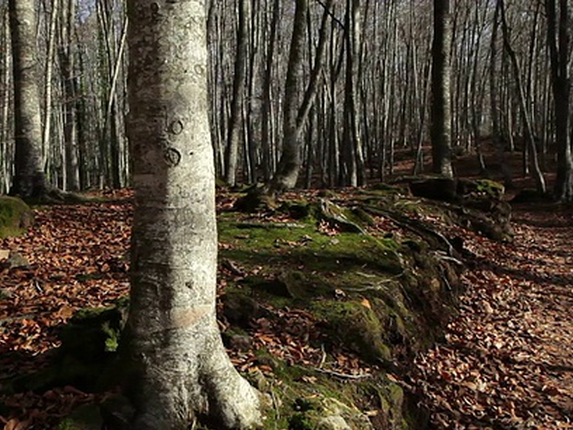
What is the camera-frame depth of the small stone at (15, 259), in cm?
703.5
